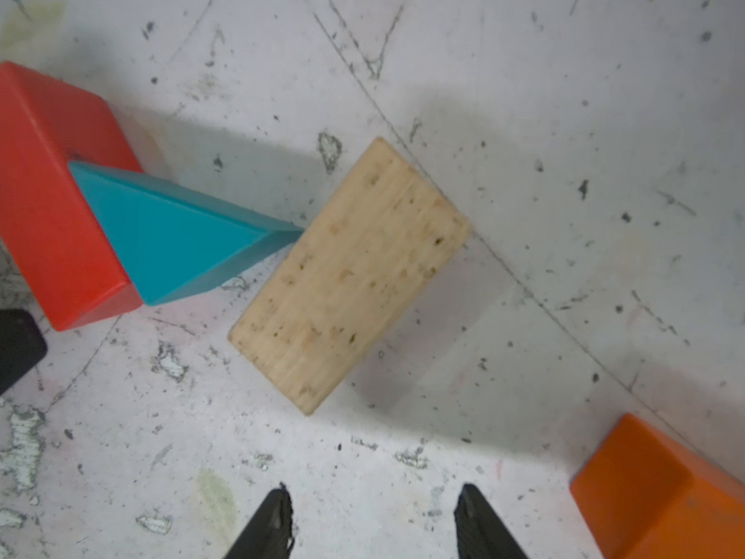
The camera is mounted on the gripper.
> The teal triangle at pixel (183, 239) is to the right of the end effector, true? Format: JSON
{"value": false}
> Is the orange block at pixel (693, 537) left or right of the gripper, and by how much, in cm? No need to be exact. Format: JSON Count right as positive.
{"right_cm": 7}
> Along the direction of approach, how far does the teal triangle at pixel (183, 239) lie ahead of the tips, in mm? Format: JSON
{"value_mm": 26}
